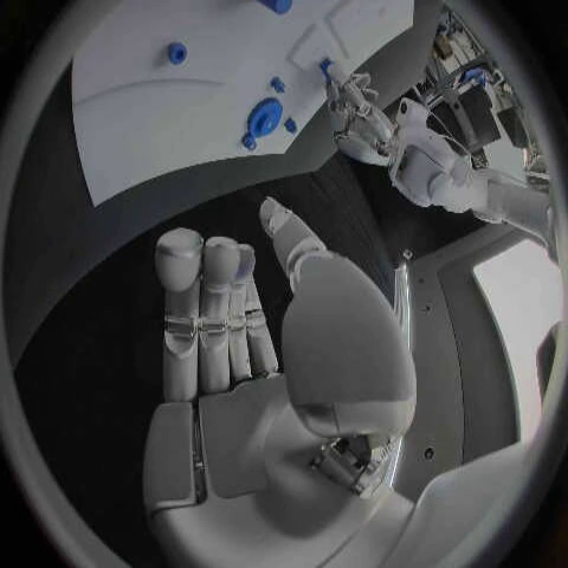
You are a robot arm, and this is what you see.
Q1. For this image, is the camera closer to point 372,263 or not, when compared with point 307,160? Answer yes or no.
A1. No.

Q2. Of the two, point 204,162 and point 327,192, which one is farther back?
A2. Point 327,192.

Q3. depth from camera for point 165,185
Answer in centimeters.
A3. 18.4 cm.

